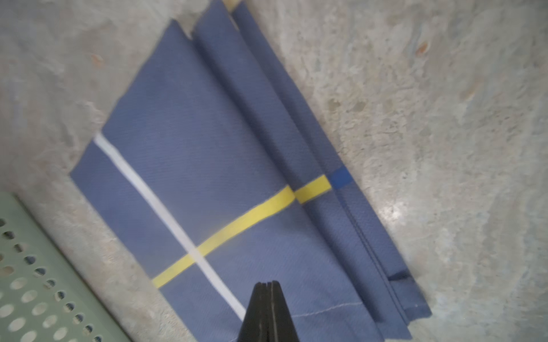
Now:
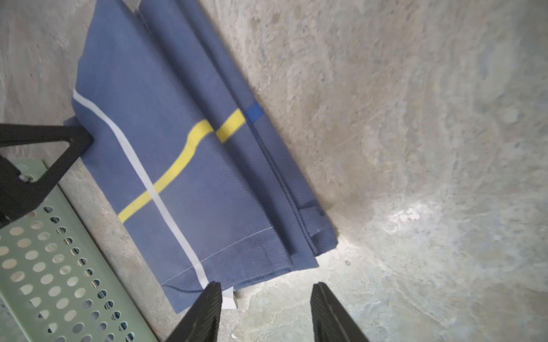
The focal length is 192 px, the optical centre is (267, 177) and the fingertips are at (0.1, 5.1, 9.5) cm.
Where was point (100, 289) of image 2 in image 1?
[95, 335]
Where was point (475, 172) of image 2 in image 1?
[542, 282]
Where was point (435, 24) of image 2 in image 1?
[534, 151]
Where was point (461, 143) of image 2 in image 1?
[534, 257]
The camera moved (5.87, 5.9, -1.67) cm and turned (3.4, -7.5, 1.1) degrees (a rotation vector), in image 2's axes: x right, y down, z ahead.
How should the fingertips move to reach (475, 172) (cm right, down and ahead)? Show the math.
In image 1: (542, 282)
Lens distortion: small
With the camera's turn undone = (542, 282) rotated by (-3.4, 7.5, -1.1) degrees = (655, 319)
Parallax in x = 655 - 475 = 180 px
Pixels from centre = 655 - 267 = 388 px
Depth = (focal length * move right - pixels from centre * move ahead) / parallax = (192 * 5.87 - 388 * (-1.67)) / 180 = (1127.04 - (-647.96)) / 180 = 1775 / 180 = 9.9 cm
Right of the camera = (x - centre x) * depth / focal length = (475 - 267) * 9.9 / 192 = 10.7 cm
Down from the camera = (y - centre y) * depth / focal length = (172 - 177) * 9.9 / 192 = -0.3 cm
From the fingertips = (right, down, depth) - fingertips = (10.7, -0.3, 9.9) - (0.1, 5.1, 9.5) = (10.6, -5.4, 0.4) cm
Between the fingers? no
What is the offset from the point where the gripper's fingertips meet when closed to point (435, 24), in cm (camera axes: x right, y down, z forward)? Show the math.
In image 1: (534, 151)
Lens distortion: small
With the camera's turn undone = (534, 151) rotated by (-3.4, 7.5, -1.1) degrees = (621, 151)
Parallax in x = 621 - 435 = 186 px
Pixels from centre = 621 - 267 = 354 px
Depth = (focal length * move right - pixels from centre * move ahead) / parallax = (192 * 5.87 - 354 * (-1.67)) / 186 = (1127.04 - (-591.18)) / 186 = 1718.22 / 186 = 9.2 cm
Right of the camera: about 8.1 cm
Down from the camera: about -6.9 cm
From the fingertips = (right, down, depth) - fingertips = (8.1, -6.9, 9.2) - (0.1, 5.1, 9.5) = (8.0, -12.0, -0.3) cm
Between the fingers? no
